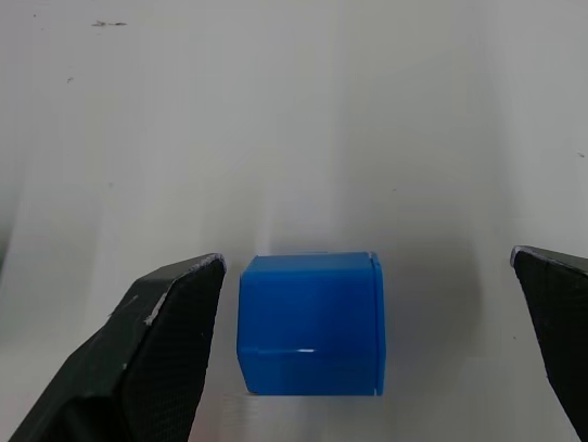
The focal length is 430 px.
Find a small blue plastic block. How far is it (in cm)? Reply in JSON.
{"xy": [311, 328], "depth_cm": 8.7}
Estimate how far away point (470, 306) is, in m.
0.107
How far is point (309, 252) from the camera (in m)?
0.115
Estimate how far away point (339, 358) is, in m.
0.085
